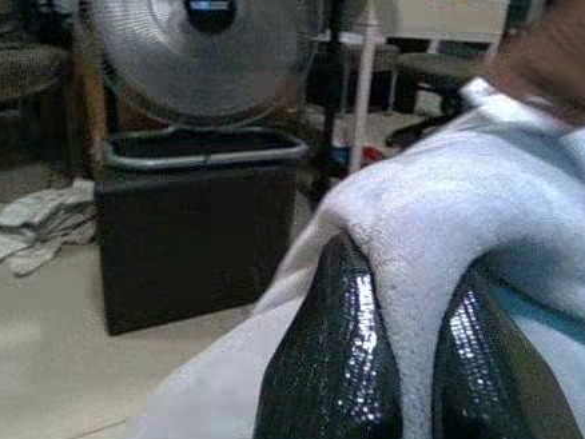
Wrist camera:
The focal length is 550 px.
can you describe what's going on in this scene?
it's a close view of a gripper in an indoor room with a pale floor. there's a round fan-like thing with a shiny grille and a dark open-topped bin behind, plus some crumpled cloth on the floor to the left. chairs and other furniture are in the background, and part of a hand or arm shows at the upper right.
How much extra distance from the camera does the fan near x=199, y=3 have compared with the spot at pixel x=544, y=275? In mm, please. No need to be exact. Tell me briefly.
by 856 mm
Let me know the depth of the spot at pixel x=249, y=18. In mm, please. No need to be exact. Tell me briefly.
The spot at pixel x=249, y=18 sits about 1005 mm away.
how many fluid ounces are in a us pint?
16 fluid ounces
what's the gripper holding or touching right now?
it's got a white, towel-like cloth between its two black fingers.
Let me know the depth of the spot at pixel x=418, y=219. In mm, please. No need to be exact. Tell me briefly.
That's 75 mm.
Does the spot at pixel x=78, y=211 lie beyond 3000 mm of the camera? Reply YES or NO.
NO
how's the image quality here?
grainy, soft and a bit blurry
